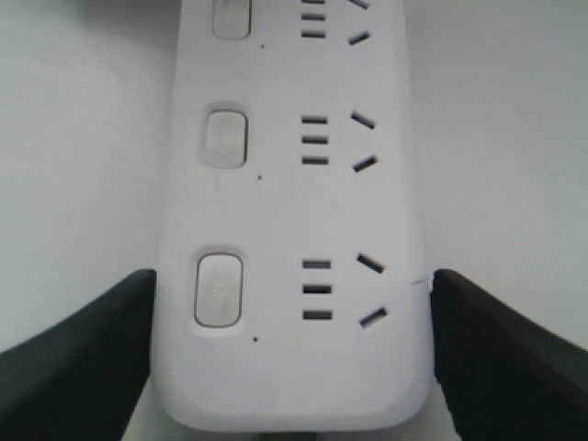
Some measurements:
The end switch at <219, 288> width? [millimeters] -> about 11 mm
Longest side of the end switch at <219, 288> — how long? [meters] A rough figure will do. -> about 0.02 m
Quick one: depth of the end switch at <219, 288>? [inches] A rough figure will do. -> about 4 in
